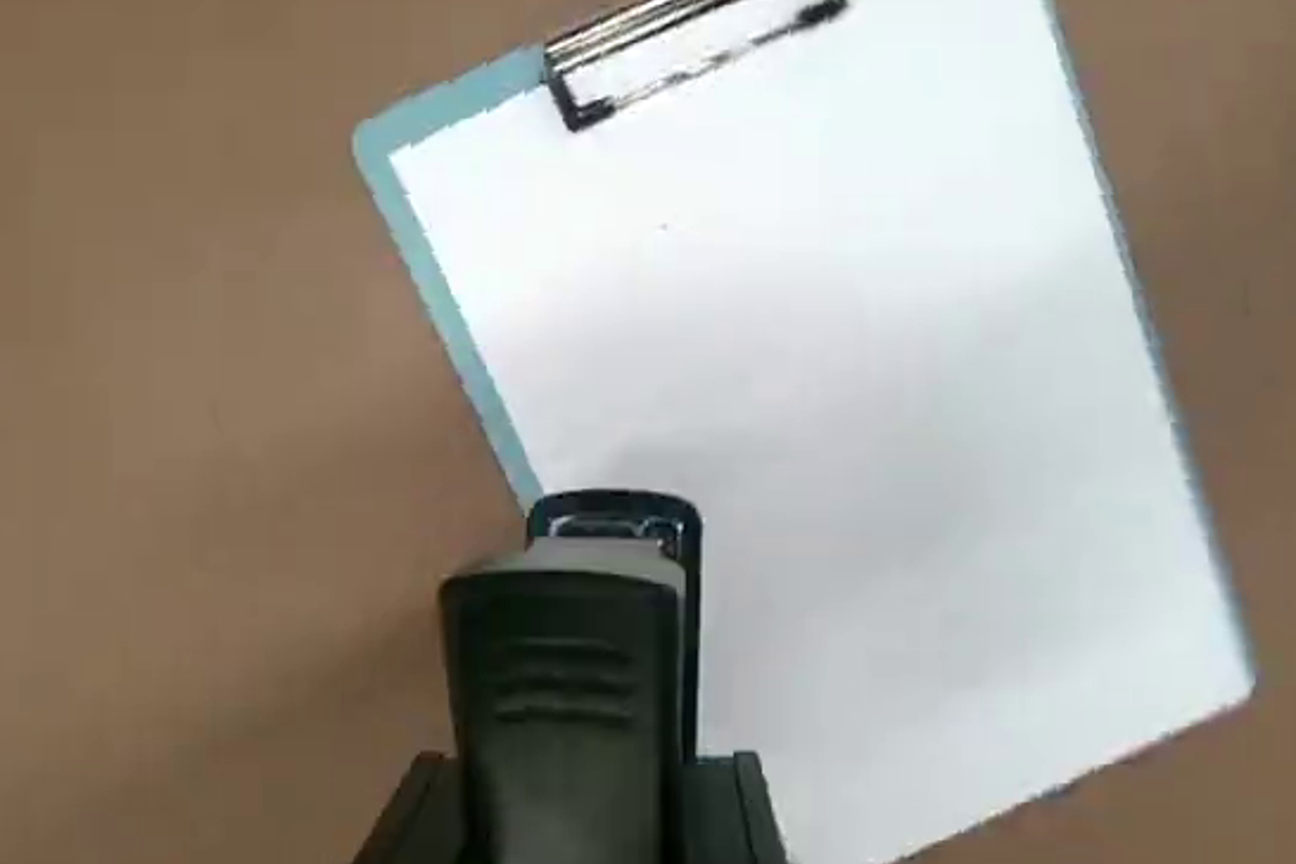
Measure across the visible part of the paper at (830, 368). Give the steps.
True span ~ 28.0 cm
Opposite edges: (707, 76), (1015, 804)
Span in the image = sqrt((1015 - 707)**2 + (804 - 76)**2) = 790 px
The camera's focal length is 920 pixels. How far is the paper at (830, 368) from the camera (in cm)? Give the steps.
Distance = focal length * true span / span in the image = 920 * 28.0 / 790 = 32.6 cm
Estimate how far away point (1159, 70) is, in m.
0.301
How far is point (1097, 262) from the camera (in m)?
0.309
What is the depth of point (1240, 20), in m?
0.301
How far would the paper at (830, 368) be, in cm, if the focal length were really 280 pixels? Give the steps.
Distance = focal length * true span / span in the image = 280 * 28.0 / 790 = 9.9 cm
